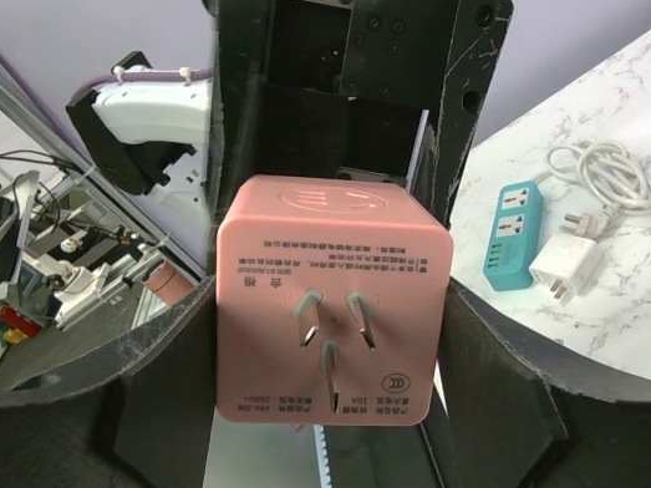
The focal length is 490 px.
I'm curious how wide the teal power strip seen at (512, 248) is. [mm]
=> Looks like 56 mm.
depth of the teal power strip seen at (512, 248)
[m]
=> The camera is 0.583 m from the teal power strip seen at (512, 248).
